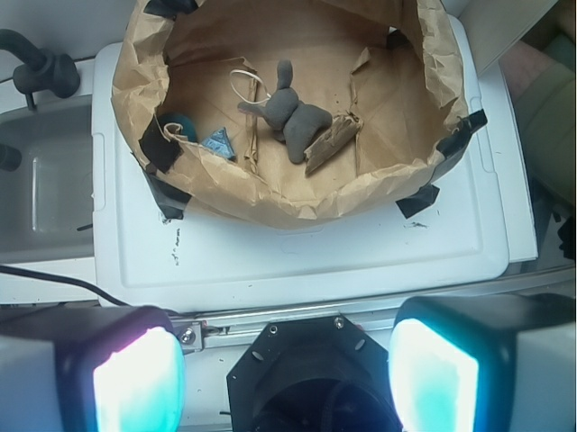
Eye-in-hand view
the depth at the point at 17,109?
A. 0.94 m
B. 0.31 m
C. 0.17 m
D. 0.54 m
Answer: B.
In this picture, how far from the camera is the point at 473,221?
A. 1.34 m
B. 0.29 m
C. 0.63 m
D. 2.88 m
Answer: B.
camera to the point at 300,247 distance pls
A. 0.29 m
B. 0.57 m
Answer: A.
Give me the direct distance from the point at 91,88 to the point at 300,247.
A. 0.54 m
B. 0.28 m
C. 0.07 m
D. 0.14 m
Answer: B.
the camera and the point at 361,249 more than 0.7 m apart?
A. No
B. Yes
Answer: A.
